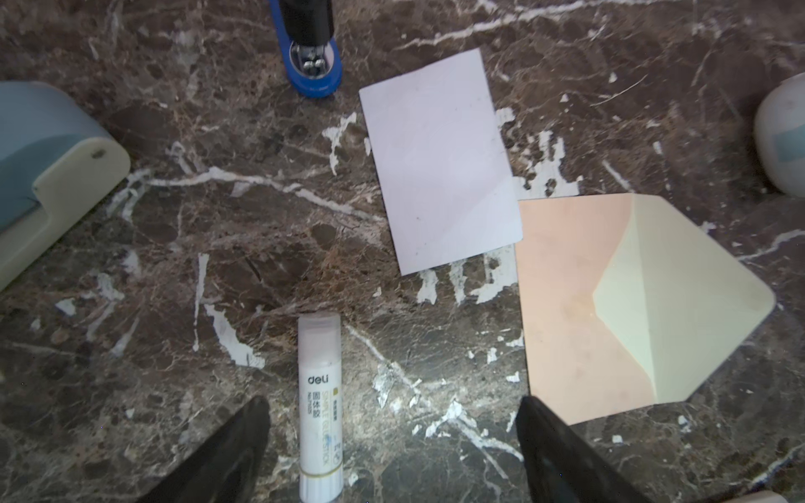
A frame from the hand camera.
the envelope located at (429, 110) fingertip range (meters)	0.17
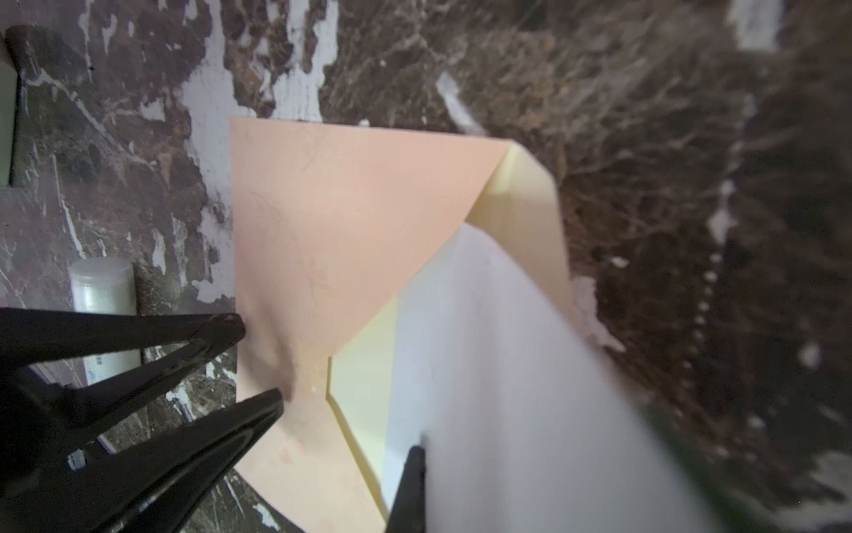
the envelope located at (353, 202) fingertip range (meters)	0.07
